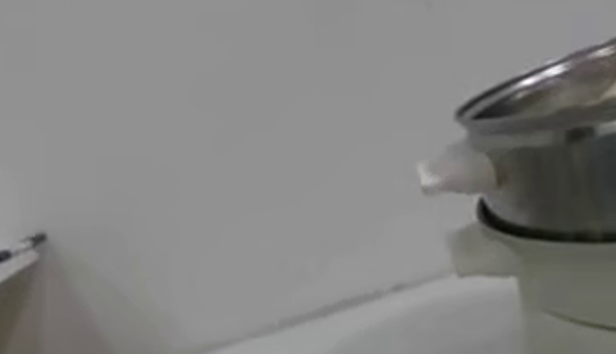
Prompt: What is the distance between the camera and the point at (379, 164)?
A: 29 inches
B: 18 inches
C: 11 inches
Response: A

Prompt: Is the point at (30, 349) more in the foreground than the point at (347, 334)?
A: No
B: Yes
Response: A

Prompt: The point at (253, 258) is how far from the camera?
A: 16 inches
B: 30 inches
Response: B

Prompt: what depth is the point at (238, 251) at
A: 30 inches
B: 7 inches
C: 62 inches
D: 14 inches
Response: A

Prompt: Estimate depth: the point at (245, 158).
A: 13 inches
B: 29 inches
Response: B

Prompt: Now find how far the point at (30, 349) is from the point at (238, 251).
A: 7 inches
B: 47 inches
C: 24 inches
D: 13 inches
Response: D

